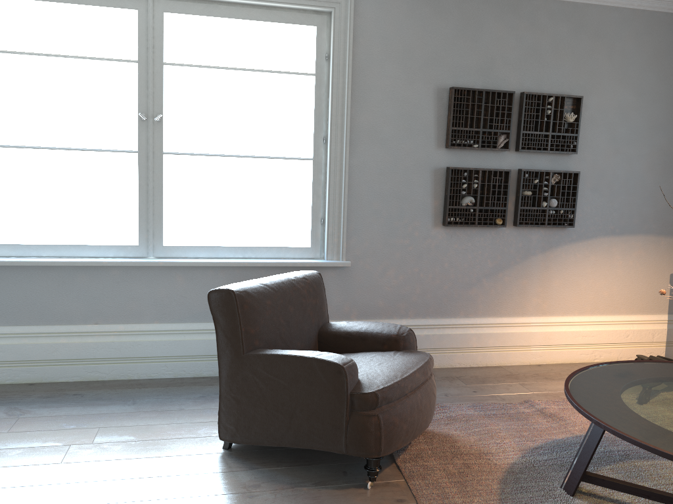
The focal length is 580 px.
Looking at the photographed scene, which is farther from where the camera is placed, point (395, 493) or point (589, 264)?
point (589, 264)

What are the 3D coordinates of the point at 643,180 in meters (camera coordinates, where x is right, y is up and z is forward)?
(2.34, 0.52, 4.45)

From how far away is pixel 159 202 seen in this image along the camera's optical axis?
3.75 meters

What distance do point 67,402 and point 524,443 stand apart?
99.0 inches

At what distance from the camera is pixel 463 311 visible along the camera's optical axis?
4.25 metres

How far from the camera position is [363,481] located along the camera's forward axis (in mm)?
2536

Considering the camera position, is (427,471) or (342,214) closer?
(427,471)

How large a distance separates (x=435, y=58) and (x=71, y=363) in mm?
3122

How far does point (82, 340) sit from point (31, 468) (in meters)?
1.22

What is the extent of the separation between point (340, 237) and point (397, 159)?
2.19 feet

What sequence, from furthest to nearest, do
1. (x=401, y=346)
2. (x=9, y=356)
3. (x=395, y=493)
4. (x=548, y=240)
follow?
(x=548, y=240) → (x=9, y=356) → (x=401, y=346) → (x=395, y=493)

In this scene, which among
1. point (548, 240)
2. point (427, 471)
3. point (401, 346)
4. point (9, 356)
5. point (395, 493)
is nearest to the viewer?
point (395, 493)

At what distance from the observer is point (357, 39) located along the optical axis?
3872 mm

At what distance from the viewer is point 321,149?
3939 mm

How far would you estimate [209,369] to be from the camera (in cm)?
385

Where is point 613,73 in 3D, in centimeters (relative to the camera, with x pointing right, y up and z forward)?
(204, 129, 430)

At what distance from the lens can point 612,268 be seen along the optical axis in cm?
447

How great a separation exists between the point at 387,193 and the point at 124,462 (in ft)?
7.69

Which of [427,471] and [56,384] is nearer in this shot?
[427,471]

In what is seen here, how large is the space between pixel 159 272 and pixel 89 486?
1.59 meters

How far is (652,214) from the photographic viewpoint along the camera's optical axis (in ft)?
14.8

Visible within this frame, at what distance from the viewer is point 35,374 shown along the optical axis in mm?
3629

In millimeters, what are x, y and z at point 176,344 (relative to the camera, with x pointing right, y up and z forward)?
(-1041, -625, 3790)
